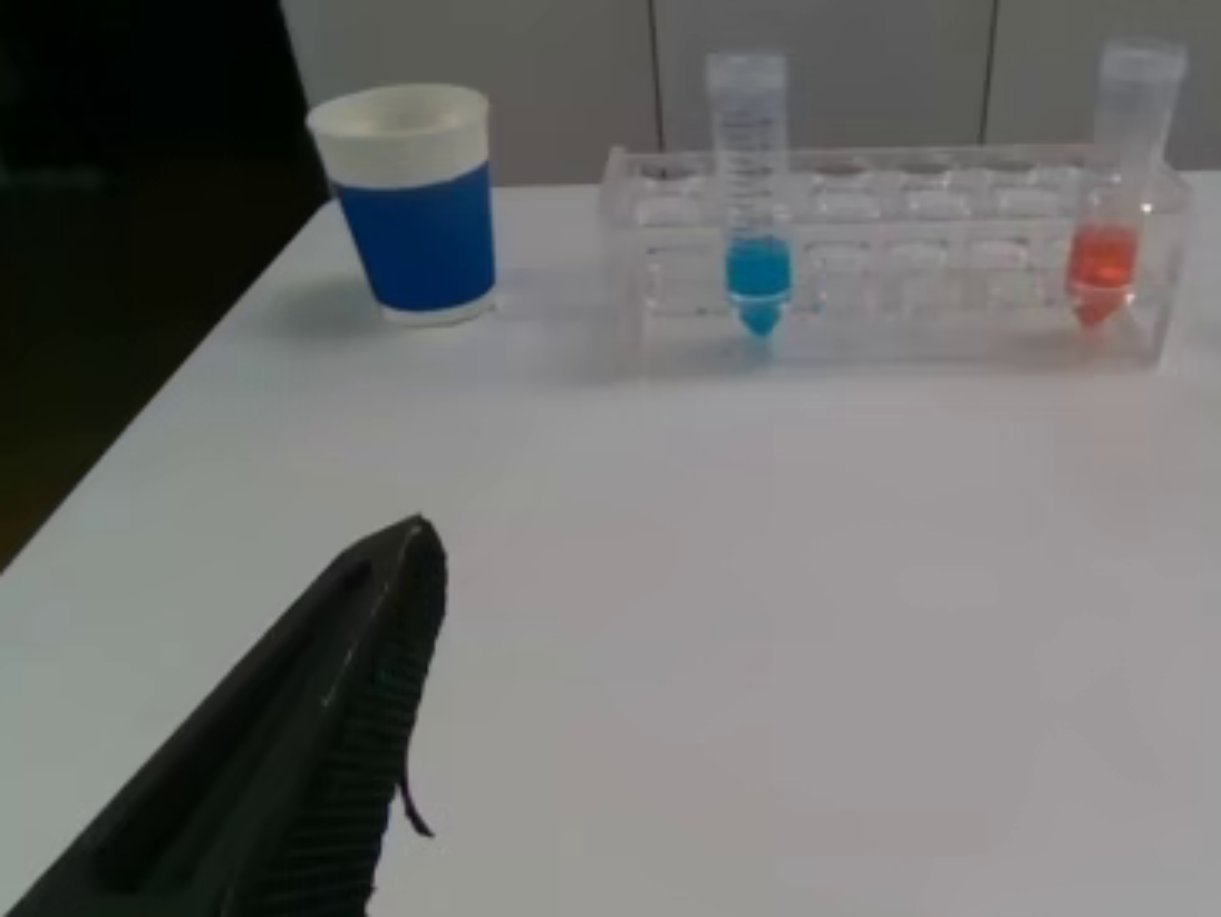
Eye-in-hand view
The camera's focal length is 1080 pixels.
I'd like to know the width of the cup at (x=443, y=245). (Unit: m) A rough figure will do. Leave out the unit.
0.06
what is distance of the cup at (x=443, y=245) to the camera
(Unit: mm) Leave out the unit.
485
